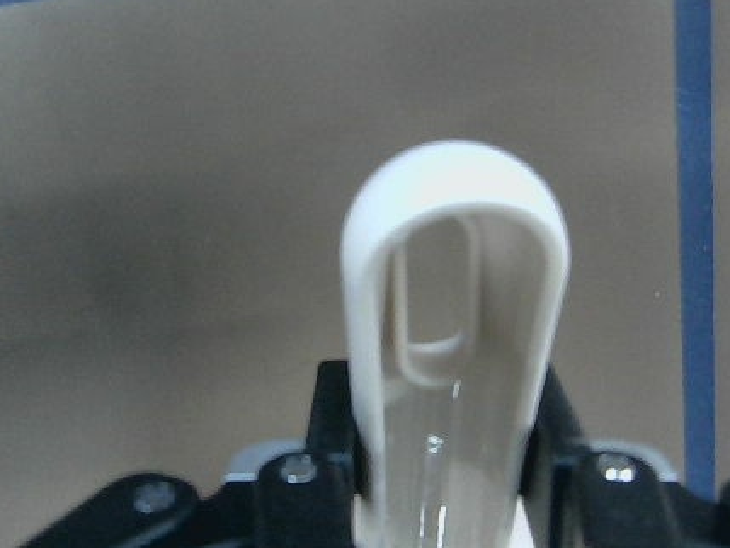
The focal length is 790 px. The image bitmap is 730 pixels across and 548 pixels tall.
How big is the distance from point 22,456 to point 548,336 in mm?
179

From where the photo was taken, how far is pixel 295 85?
204mm

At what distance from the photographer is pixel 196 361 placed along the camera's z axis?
0.231m

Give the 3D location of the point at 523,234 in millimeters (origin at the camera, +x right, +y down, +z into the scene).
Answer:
(25, -6, 125)

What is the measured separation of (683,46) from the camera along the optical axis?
0.671ft

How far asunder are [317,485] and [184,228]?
127mm

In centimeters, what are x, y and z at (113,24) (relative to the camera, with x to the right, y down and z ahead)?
(-6.4, -6.3, 19.8)

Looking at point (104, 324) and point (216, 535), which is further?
point (104, 324)

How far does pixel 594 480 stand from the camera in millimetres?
105

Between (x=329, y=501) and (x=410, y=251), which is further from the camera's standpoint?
(x=410, y=251)

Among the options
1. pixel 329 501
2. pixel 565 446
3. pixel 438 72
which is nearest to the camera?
pixel 329 501

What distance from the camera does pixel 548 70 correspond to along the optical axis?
0.205m

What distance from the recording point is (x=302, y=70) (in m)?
0.203

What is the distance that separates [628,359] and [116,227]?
153 mm

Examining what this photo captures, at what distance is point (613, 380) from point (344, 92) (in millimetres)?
118

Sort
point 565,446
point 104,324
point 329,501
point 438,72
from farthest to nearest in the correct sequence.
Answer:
point 104,324 → point 438,72 → point 565,446 → point 329,501

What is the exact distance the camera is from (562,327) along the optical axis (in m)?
0.232

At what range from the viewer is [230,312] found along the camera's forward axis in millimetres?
226

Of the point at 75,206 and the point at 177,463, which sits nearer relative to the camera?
the point at 75,206

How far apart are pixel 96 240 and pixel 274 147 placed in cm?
5.6

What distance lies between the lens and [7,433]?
23.8 centimetres

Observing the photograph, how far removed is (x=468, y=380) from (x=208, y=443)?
11.4 cm

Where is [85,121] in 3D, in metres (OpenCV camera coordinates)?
(-0.073, -0.040, 0.206)
